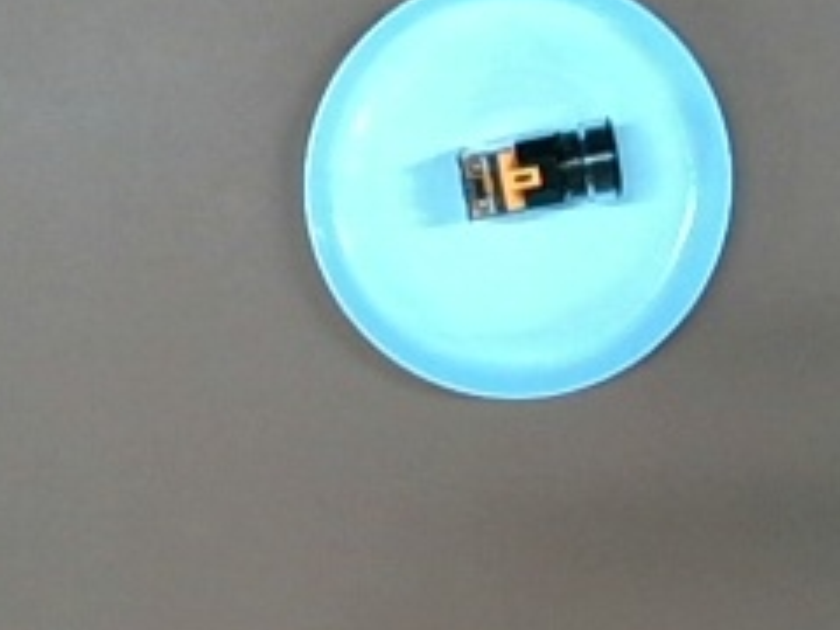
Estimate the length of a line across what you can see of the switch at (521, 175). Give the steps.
Real size ≈ 6.6 cm
Edge pixels: (465, 186), (617, 159)
Size in the image = √((617 - 465)² + (186 - 159)²) = 154 px
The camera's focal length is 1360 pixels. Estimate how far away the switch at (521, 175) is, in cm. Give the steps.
Depth = focal length × real size / size in the image = 1360 × 6.6 / 154 = 58.3 cm
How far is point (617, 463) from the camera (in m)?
0.63
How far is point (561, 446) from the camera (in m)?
0.63
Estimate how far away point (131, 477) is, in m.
0.63
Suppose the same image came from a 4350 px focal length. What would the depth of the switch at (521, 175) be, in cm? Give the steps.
Depth = focal length × real size / size in the image = 4350 × 6.6 / 154 = 186.4 cm
